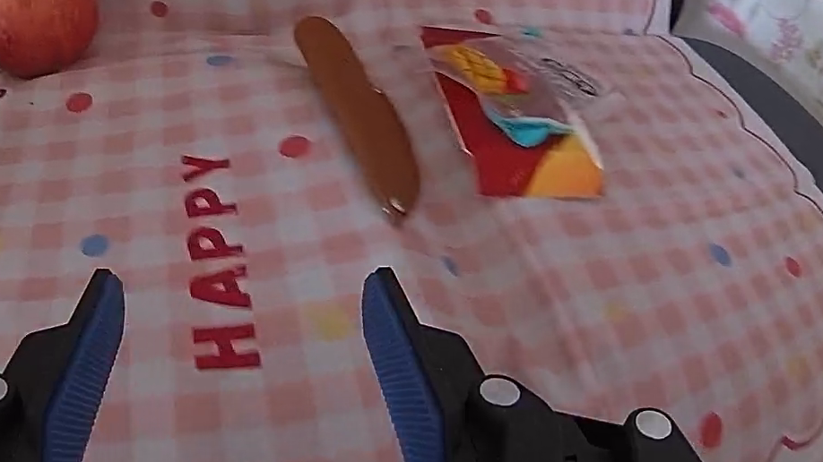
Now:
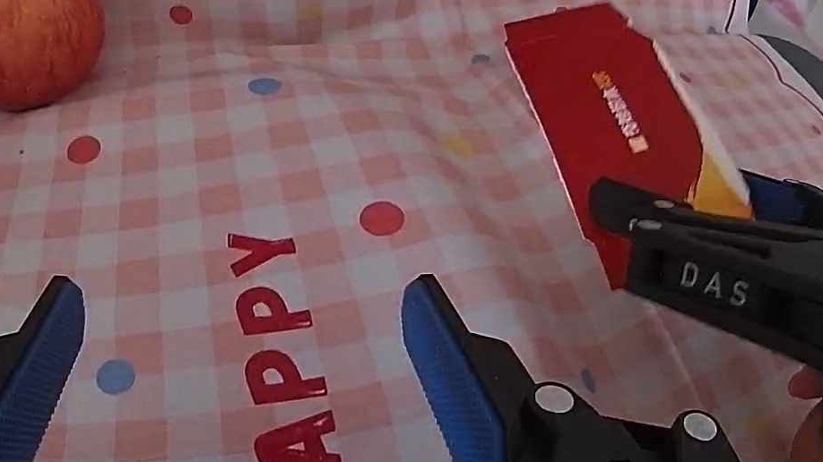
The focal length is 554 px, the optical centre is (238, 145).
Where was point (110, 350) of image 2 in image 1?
[91, 228]
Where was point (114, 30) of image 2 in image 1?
[105, 20]
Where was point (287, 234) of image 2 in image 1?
[224, 155]
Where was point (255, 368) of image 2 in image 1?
[194, 237]
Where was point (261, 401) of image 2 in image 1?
[196, 258]
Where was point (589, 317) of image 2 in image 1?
[458, 225]
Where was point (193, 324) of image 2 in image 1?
[152, 211]
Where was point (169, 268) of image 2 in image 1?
[138, 176]
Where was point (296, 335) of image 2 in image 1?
[224, 217]
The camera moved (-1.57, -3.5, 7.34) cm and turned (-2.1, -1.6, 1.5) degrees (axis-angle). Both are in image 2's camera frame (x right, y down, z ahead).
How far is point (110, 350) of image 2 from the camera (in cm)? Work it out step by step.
In image 1: (91, 228)
Lens distortion: too large to triangulate
Depth ≈ 16.0 cm
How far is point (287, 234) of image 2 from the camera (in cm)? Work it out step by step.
In image 1: (224, 155)
Lens distortion: small
Corrected for the turn = (224, 155) rotated by (2.1, 1.6, -1.5) degrees = (239, 135)
Shift in y = 135 - 234 = -99 px
Pixels from centre = 135 - 145 = -10 px
Depth = (focal length · move down - pixels from centre · move ahead) / shift = (554 · (-3.5) - (-10) · 7.34) / (-99) = (-1939 - (-73.4)) / (-99) = -1865.6 / (-99) = 18.8 cm
